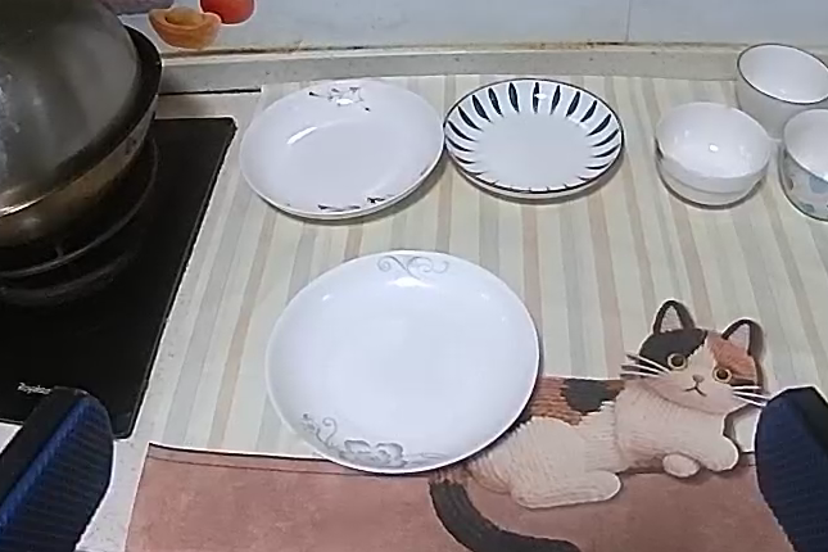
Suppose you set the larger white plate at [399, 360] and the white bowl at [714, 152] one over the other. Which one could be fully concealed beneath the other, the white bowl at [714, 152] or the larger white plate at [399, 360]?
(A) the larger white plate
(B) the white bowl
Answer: B
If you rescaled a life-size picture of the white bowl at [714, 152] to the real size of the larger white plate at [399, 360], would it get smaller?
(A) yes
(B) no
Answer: B
